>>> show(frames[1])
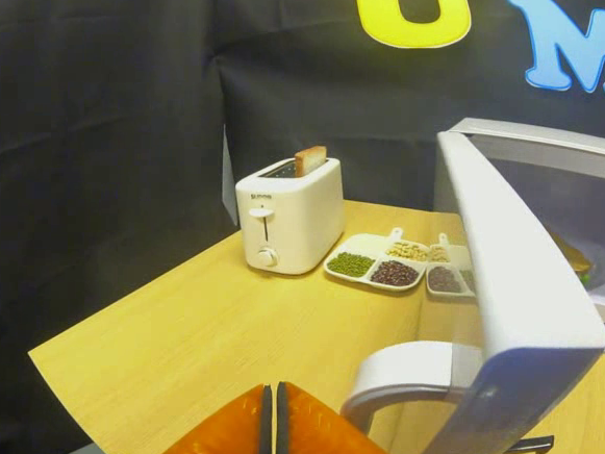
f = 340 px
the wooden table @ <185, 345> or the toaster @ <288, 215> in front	The wooden table
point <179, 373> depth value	0.334m
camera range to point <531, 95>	0.590m
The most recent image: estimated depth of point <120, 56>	0.680m
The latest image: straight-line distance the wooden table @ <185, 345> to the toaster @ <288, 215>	0.254m
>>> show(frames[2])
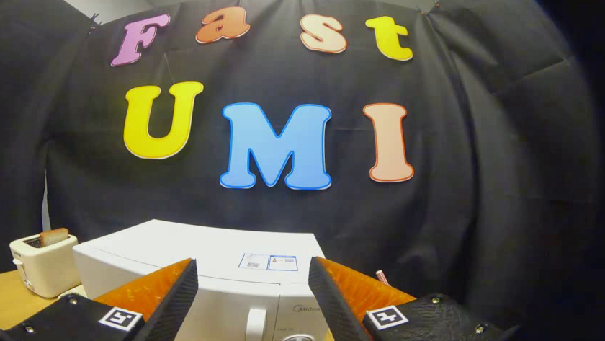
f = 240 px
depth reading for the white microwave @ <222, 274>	0.257m
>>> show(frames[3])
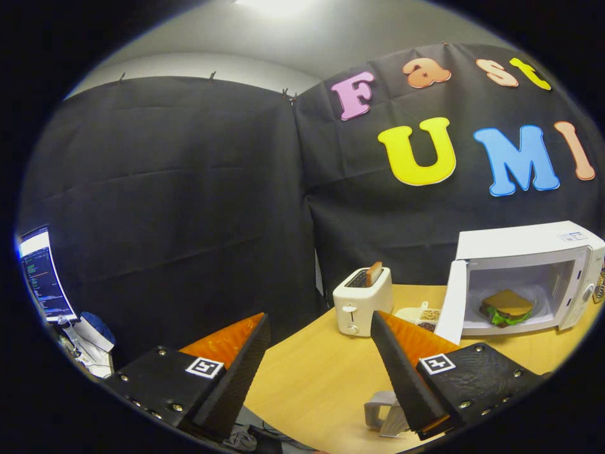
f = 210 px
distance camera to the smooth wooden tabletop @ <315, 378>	0.333m
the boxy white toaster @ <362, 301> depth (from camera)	0.450m
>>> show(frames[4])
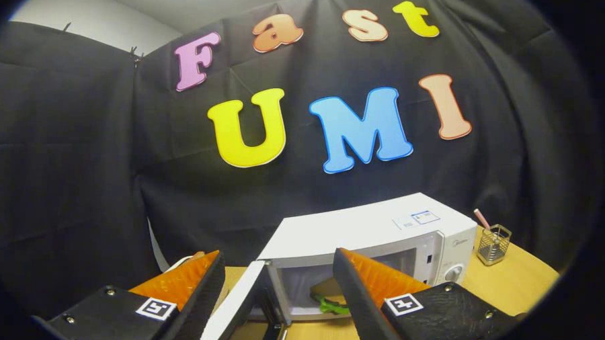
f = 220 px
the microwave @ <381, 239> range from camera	0.339m
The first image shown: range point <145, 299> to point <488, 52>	0.916m
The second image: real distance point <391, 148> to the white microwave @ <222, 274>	0.659m
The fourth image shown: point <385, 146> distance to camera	0.757m
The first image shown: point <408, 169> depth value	0.818m
